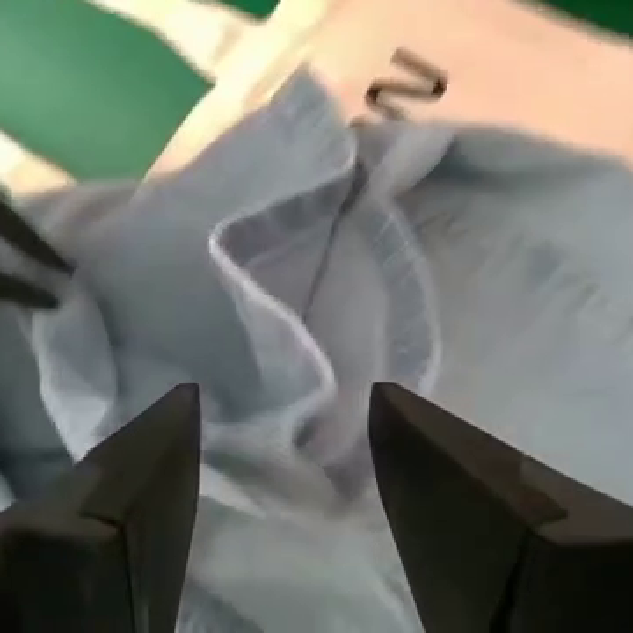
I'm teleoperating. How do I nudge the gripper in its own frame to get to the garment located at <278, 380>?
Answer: Right 0.3 inches, down 1.7 inches, forward 4.0 inches.
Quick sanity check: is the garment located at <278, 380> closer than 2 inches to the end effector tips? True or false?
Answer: False.
